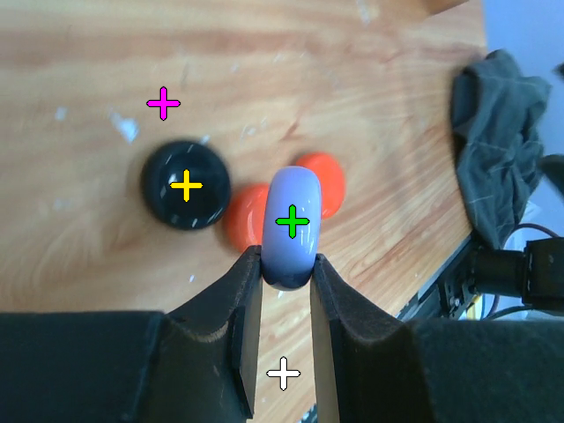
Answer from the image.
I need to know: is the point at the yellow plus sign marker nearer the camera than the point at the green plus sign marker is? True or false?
False.
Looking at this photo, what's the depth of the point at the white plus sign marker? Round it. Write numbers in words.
Twenty-four centimetres.
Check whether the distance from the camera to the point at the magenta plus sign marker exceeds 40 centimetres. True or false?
False.
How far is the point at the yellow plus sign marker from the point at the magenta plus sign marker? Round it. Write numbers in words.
Five centimetres.
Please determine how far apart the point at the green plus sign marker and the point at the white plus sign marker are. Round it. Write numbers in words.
Seventeen centimetres.
